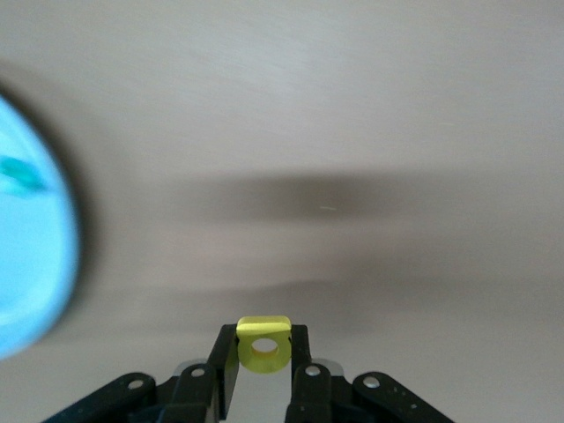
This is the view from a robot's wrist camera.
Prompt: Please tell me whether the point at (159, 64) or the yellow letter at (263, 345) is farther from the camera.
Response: Looks like the point at (159, 64).

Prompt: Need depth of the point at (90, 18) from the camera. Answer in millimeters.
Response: 195 mm from the camera.

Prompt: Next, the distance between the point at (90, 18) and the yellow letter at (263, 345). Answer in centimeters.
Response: Around 20.5 cm.

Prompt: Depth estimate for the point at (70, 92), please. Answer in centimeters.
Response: About 20.4 cm from the camera.

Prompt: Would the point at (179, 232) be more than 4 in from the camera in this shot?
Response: yes

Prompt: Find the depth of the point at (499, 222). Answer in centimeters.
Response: 21.5 cm, roughly.

